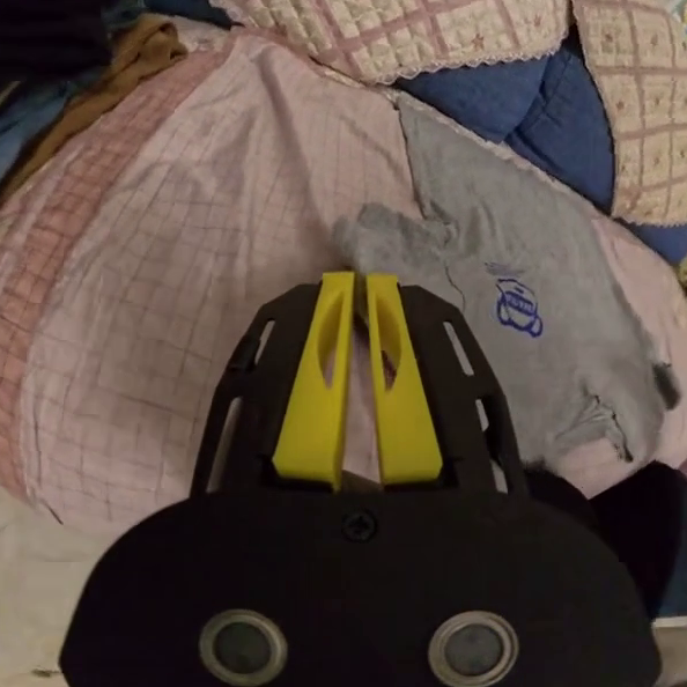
| the spot at pixel 248,276 farther than the spot at pixel 130,410 by | 68 millimetres. |
| nearer the camera, the spot at pixel 200,44 or the spot at pixel 146,283 | The spot at pixel 146,283. |
| estimated 3D distance, the spot at pixel 601,322 to the spot at pixel 200,44 | 1043 millimetres. |
